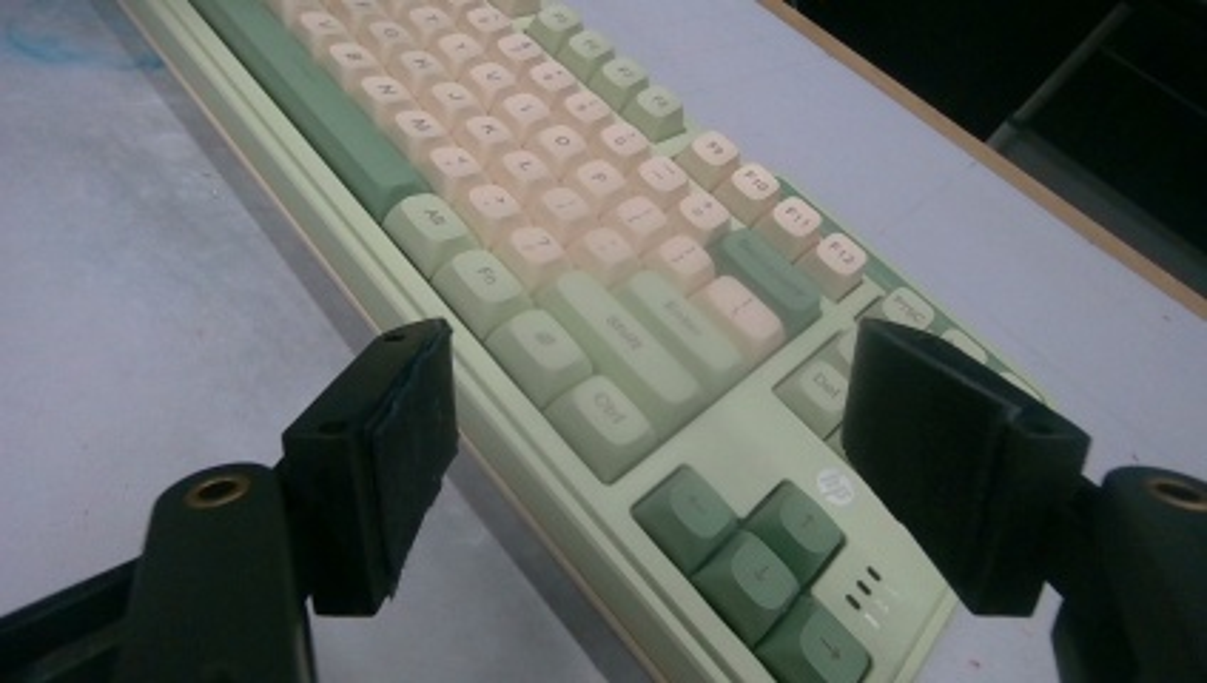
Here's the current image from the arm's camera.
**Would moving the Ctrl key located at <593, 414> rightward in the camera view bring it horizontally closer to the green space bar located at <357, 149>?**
No.

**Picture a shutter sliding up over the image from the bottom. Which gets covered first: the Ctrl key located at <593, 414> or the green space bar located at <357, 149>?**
The Ctrl key.

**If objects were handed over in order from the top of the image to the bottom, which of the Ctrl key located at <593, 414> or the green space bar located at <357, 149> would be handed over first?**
The green space bar.

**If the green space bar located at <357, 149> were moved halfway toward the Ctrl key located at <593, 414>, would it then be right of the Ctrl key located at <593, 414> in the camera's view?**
No.

